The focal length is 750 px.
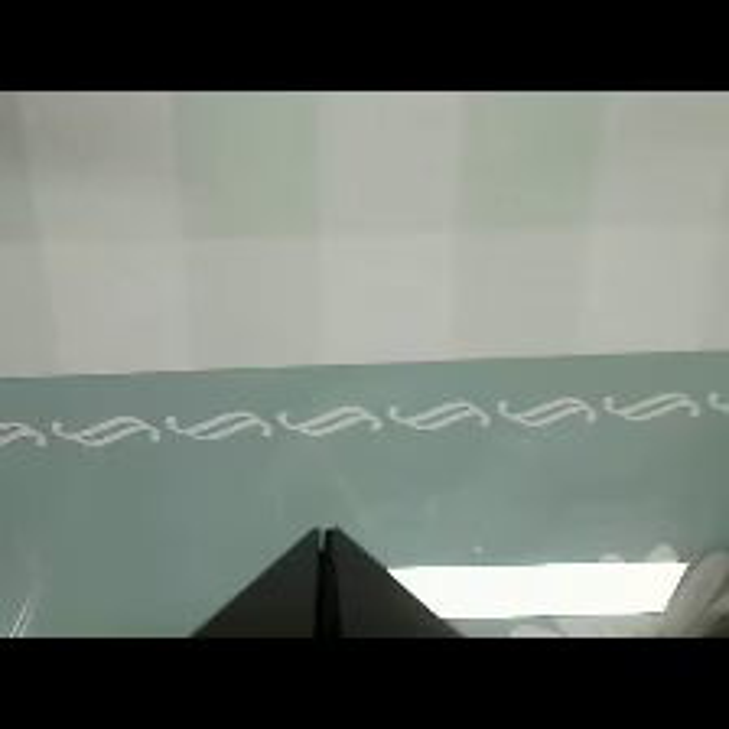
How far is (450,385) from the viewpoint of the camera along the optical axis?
10.29 inches

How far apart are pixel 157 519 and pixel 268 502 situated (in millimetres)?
40

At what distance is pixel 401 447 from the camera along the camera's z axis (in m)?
0.268

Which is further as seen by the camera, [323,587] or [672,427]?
[672,427]

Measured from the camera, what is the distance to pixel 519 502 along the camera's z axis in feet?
0.916

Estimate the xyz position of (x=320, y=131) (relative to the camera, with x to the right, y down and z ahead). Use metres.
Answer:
(0.001, -0.084, 0.228)

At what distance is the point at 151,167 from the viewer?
228 millimetres

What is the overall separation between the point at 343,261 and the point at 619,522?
147 mm

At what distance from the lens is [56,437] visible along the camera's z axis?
25.5cm

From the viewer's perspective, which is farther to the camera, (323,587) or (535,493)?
(535,493)

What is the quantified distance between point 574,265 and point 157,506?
166 millimetres

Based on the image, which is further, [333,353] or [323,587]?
[333,353]

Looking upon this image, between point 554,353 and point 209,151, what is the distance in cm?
13.4

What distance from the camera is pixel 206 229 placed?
236 millimetres

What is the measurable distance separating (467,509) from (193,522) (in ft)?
0.331

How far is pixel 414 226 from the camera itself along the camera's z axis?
0.241m

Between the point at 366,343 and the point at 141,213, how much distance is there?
0.275 feet

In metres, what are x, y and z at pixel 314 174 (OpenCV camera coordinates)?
(-0.001, -0.072, 0.232)

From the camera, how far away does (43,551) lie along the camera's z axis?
26.7 centimetres

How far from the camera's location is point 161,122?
0.223 m

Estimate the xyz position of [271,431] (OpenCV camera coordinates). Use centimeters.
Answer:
(-1.6, 0.9, 26.1)
